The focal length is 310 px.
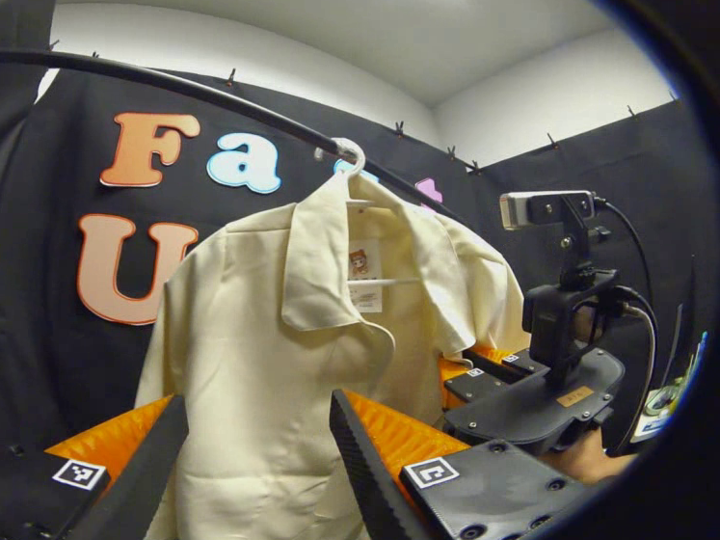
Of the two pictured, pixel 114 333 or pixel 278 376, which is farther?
pixel 114 333

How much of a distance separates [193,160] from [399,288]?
2.564 feet

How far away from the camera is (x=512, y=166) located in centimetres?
135.5

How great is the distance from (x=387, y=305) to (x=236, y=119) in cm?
92.1

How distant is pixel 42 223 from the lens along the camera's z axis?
0.488 meters

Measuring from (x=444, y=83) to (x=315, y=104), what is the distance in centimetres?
188.8

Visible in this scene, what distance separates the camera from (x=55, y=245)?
0.512 meters

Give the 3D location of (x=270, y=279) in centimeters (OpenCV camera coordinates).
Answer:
(-9.1, 1.1, 30.4)

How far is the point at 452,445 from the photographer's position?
0.099 metres

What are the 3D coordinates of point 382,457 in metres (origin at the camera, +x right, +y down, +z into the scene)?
(0.015, 0.076, 0.093)

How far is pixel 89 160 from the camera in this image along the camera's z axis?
57.0 centimetres

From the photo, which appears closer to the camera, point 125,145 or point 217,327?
point 217,327

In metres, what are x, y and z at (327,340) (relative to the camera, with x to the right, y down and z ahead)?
(-0.030, 0.082, 0.307)

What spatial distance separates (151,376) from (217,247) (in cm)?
18.6

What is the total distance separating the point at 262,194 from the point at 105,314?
597mm

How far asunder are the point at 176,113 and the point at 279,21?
1.500m

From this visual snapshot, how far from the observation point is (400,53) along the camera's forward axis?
1.894 metres

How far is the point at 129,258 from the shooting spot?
24.33 inches

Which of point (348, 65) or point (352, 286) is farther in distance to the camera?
point (348, 65)

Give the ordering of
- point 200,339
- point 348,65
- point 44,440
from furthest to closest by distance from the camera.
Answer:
point 348,65 → point 44,440 → point 200,339

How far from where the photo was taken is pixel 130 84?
0.657 m

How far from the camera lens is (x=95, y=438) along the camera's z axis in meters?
0.066

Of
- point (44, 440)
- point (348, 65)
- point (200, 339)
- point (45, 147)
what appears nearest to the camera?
point (200, 339)
